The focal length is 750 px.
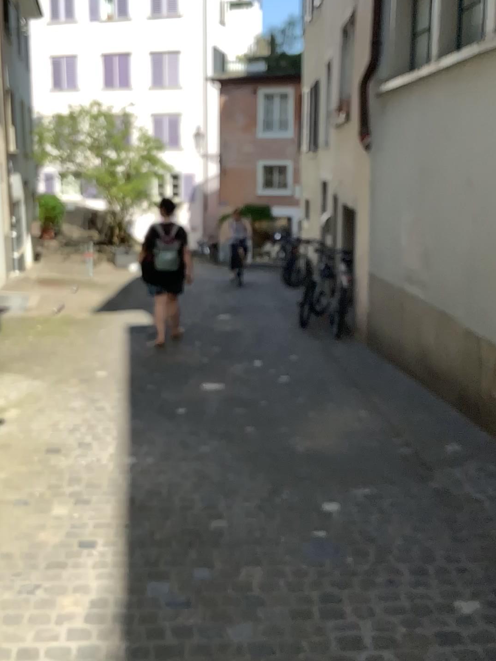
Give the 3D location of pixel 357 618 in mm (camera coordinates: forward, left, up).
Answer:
(2752, -394, -1037)

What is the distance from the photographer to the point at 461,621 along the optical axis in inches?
108

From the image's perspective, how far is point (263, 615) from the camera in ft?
9.04

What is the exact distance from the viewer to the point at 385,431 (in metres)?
4.99

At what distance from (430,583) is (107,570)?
50.8 inches

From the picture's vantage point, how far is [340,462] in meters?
4.42

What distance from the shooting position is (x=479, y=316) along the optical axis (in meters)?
4.91

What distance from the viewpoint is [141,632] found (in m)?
2.63

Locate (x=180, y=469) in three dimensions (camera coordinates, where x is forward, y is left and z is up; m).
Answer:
(4.28, 0.38, -0.79)

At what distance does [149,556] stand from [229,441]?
166 centimetres

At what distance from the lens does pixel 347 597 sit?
2894 mm

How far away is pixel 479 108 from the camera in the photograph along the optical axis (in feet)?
15.3

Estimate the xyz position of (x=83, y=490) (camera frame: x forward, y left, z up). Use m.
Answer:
(3.93, 0.86, -0.83)

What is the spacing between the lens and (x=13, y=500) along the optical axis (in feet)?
12.4
